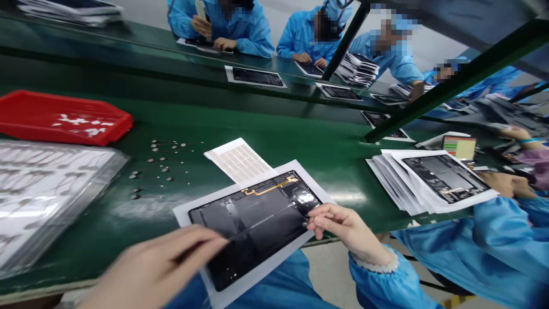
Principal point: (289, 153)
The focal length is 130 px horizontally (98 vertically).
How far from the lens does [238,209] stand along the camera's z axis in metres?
0.264

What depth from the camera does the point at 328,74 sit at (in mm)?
833

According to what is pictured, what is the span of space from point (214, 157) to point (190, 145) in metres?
0.092

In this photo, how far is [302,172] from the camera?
0.346 metres

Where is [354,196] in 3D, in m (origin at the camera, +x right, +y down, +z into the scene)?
(0.171, 0.152, 0.351)

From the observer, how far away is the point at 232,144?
0.320m

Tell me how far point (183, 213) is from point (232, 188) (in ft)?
0.302

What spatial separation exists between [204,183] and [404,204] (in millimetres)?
491

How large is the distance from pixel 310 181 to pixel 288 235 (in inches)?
5.99

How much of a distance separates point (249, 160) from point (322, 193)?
21.1 cm

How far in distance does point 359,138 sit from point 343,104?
12.89 inches

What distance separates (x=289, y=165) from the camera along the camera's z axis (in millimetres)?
355

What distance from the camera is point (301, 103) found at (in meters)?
1.034

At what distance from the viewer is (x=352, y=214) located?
216mm

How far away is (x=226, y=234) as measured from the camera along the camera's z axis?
0.234 m

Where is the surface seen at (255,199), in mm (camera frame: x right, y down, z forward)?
(-75, 131, 286)

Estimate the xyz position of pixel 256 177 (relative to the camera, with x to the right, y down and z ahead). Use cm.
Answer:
(-7.9, 7.5, 31.4)

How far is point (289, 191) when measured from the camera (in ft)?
1.031
